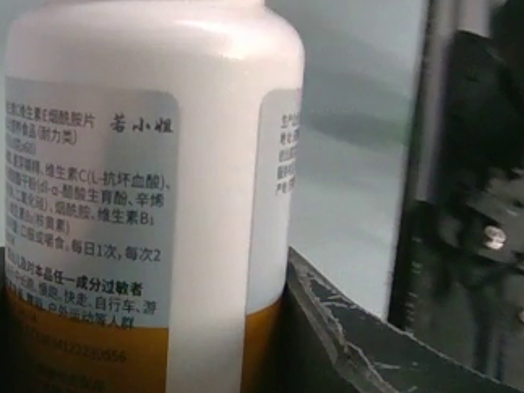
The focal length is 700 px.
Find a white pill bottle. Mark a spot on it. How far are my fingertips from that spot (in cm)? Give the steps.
Where the fingertips would meet: pixel (151, 266), depth ≈ 14.9 cm
White pill bottle: pixel (156, 57), depth ≈ 9.5 cm
Ahead = object depth − fingertip depth = 9.5 − 14.9 = -5.4 cm
Right of the fingertips ≈ 0.1 cm
Down from the fingertips ≈ -3.5 cm
Distance = √(ahead² + right² + down²) = √((-5.4)² + 0.1² + (-3.5)²) = 6.4 cm
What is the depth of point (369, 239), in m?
0.458
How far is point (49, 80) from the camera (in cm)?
10.0
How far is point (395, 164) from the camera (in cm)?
49.2
